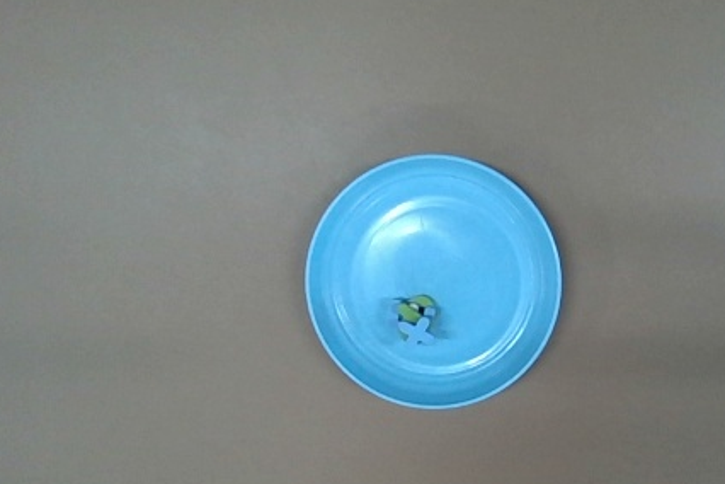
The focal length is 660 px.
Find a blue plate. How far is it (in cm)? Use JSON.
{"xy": [477, 236], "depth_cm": 52.9}
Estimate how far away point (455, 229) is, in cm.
52.8
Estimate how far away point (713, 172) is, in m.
0.516
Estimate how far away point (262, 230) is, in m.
0.538
